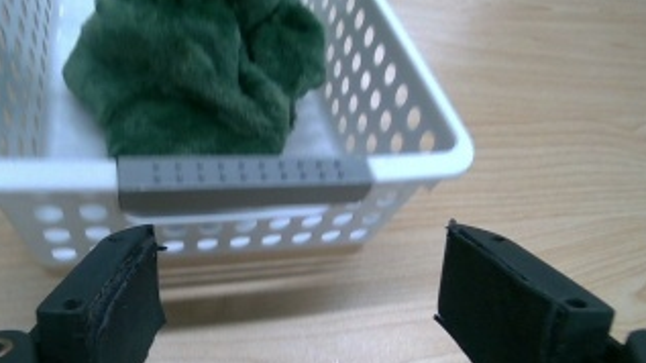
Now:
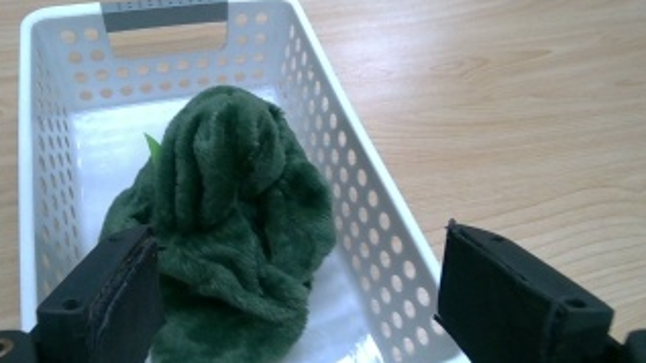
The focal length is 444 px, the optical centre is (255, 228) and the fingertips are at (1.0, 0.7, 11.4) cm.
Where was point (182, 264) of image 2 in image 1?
[157, 27]
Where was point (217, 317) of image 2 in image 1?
[187, 110]
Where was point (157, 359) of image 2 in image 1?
[115, 147]
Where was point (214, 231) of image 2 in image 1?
[197, 7]
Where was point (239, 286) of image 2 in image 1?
[215, 73]
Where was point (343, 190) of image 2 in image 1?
[338, 49]
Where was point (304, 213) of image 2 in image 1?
[295, 35]
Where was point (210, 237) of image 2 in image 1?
[192, 9]
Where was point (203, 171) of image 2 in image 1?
out of view
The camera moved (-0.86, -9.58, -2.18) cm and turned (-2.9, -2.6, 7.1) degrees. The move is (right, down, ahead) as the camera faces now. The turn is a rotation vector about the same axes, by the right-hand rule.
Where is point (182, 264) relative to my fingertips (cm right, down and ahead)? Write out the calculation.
In image 1: (157, 27)
Lens distortion: small
Corrected for the turn = (157, 27) rotated by (2.9, 2.6, -7.1) degrees = (150, 14)
Shift in y = 14 - 264 = -250 px
Pixels from centre = 14 - 228 = -214 px
Depth = (focal length * move down - pixels from centre * move ahead) / shift = (444 * (-9.58) - (-214) * (-2.18)) / (-250) = (-4253.52 - 466.52) / (-250) = -4720.04 / (-250) = 18.9 cm
Right of the camera = (x - centre x) * depth / focal length = (182 - 255) * 18.9 / 444 = -3.1 cm
Down from the camera = (y - centre y) * depth / focal length = (264 - 228) * 18.9 / 444 = 1.5 cm
Offset = (right, down, depth) - fingertips = (-3.1, 1.5, 18.9) - (1.0, 0.7, 11.4) = (-4.1, 0.8, 7.5) cm
Between the fingers? no
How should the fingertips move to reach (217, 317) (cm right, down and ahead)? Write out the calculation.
In image 1: (187, 110)
Lens distortion: small
Corrected for the turn = (187, 110) rotated by (2.9, 2.6, -7.1) degrees = (191, 95)
Shift in y = 95 - 317 = -222 px
Pixels from centre = 95 - 228 = -133 px
Depth = (focal length * move down - pixels from centre * move ahead) / shift = (444 * (-9.58) - (-133) * (-2.18)) / (-222) = (-4253.52 - 289.94) / (-222) = -4543.46 / (-222) = 20.5 cm
Right of the camera = (x - centre x) * depth / focal length = (217 - 255) * 20.5 / 444 = -1.8 cm
Down from the camera = (y - centre y) * depth / focal length = (317 - 228) * 20.5 / 444 = 4.1 cm
Offset = (right, down, depth) - fingertips = (-1.8, 4.1, 20.5) - (1.0, 0.7, 11.4) = (-2.8, 3.4, 9.1) cm
Between the fingers? no
